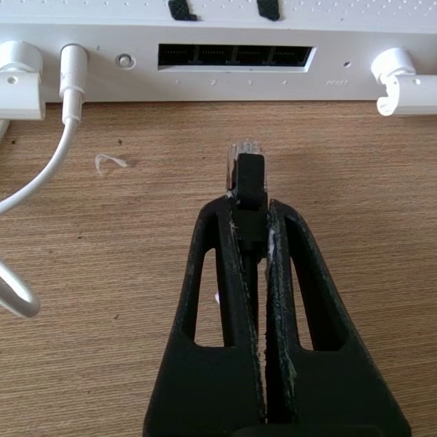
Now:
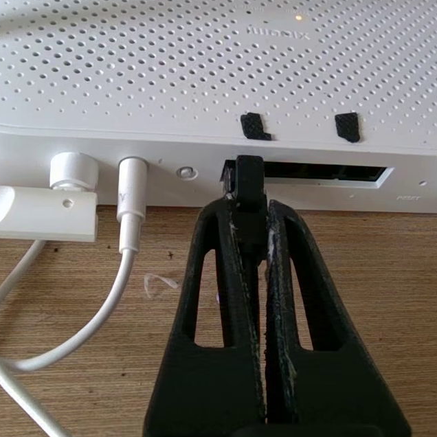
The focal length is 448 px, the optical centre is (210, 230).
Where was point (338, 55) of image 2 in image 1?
out of view
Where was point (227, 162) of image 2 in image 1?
[161, 46]
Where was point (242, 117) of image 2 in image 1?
[170, 2]
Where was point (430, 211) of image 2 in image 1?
[362, 99]
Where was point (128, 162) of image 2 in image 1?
[69, 49]
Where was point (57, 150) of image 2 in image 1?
[0, 39]
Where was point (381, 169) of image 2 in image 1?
[307, 50]
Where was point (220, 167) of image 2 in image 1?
[155, 53]
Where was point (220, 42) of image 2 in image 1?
out of view
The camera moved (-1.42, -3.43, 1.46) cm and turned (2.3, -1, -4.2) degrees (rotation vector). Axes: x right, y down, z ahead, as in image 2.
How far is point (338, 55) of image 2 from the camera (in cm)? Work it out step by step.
In image 1: out of view, so can't triangulate
Estimated depth: about 15.0 cm
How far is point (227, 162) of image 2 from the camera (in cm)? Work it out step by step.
In image 1: (161, 46)
Lens distortion: small
Corrected for the turn = (161, 46) rotated by (-2.3, 1, 4.2) degrees = (182, 64)
Parallax in y = 64 - 162 = -98 px
Pixels from centre = 64 - 230 = -166 px
Depth = (focal length * move down - pixels from centre * move ahead) / parallax = (448 * (-3.43) - (-166) * 1.46) / (-98) = (-1536.64 - (-242.36)) / (-98) = -1294.28 / (-98) = 13.2 cm
